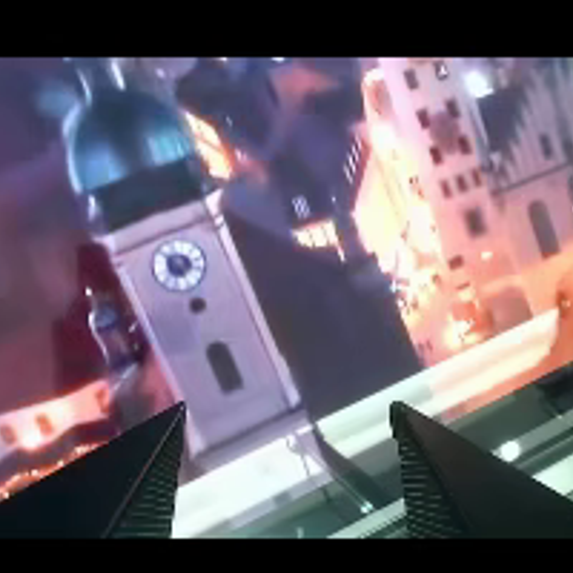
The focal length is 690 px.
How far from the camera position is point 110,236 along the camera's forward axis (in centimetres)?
38.0

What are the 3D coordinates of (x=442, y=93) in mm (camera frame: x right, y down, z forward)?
(96, -119, 428)

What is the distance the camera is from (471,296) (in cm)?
44.0

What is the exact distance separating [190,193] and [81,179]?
0.196ft

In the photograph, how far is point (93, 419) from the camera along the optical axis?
383 millimetres

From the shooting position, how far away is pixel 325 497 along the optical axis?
1.394ft

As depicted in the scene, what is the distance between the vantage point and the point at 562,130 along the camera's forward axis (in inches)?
17.75

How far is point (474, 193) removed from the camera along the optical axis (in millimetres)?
436

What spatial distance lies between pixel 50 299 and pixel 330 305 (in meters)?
0.162

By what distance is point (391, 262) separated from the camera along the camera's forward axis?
42.4 centimetres

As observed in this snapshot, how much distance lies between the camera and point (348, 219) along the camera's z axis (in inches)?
16.35

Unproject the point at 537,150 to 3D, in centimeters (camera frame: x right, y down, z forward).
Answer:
(16.0, -8.7, 44.6)

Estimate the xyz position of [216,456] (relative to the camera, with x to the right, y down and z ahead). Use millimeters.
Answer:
(-42, 101, 404)

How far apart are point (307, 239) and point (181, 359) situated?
102 millimetres

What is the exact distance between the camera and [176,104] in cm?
38.6

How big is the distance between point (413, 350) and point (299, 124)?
0.511 ft

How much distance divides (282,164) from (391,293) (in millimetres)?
103
